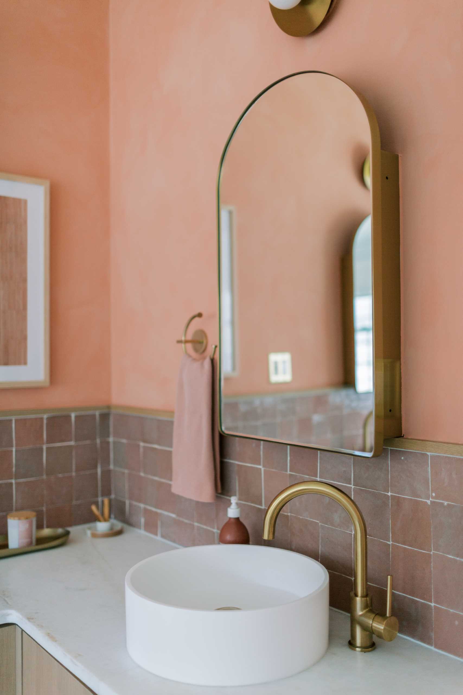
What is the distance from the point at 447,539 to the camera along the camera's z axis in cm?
103

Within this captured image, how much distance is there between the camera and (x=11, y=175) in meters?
1.84

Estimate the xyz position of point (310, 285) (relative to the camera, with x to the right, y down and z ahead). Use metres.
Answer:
(0.18, -0.14, 1.33)

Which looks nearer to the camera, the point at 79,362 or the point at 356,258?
the point at 356,258

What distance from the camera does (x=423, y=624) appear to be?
1075 mm

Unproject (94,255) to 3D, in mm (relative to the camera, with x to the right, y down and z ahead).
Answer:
(-479, -321, 2059)

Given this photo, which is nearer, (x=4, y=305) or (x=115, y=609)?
(x=115, y=609)

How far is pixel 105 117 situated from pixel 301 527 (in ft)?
5.11

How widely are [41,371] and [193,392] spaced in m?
0.62

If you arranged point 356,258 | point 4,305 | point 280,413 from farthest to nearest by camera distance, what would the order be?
point 4,305 > point 280,413 > point 356,258

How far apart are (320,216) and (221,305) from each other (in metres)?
0.37

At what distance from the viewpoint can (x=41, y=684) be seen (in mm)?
1188

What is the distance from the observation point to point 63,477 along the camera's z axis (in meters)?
1.94

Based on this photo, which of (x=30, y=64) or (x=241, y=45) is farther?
(x=30, y=64)

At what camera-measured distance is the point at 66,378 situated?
6.49 ft

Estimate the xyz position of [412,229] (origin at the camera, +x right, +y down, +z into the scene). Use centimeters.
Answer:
(34, -22, 110)

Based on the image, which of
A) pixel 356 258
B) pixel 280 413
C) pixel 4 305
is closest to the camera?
pixel 356 258

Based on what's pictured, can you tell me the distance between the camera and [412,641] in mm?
1090

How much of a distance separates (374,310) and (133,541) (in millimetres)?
1112

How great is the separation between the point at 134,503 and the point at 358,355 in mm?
1072

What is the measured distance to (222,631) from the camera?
3.07 ft

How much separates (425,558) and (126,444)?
115cm

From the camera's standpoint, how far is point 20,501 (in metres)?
1.85
